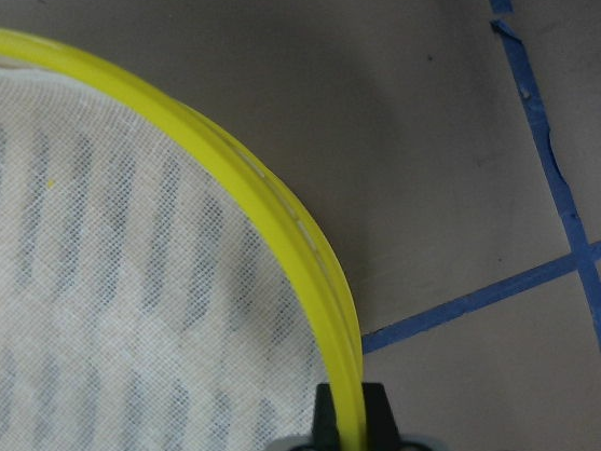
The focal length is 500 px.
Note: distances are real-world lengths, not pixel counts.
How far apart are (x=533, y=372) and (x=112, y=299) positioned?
225mm

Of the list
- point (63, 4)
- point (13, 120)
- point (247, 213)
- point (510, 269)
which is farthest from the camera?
point (510, 269)

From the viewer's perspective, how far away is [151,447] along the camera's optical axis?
0.554 ft

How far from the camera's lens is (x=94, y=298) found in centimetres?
16.7

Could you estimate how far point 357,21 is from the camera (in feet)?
0.82

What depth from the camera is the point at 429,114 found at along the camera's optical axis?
256 millimetres

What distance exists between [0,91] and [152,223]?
0.06 meters

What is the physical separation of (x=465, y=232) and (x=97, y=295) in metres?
0.18

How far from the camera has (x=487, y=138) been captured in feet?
0.85

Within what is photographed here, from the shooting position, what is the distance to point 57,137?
0.16m

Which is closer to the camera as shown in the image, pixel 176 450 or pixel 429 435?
pixel 176 450

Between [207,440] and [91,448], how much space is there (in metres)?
0.04

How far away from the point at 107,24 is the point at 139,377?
6.72 inches

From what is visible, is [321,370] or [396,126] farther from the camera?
[396,126]

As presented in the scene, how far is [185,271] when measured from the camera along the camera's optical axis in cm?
16.3

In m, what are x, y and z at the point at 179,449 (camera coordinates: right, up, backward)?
(-0.041, -0.075, -0.168)

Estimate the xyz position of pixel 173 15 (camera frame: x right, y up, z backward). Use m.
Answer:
(-0.061, 0.101, -0.245)

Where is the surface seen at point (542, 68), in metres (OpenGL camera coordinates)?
(0.124, 0.081, -0.256)

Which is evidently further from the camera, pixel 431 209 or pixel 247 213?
pixel 431 209

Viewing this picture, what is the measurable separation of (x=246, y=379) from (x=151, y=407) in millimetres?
34

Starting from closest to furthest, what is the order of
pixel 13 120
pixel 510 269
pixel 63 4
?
1. pixel 13 120
2. pixel 63 4
3. pixel 510 269

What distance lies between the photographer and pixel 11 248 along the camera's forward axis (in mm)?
167

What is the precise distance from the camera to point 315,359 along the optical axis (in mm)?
163
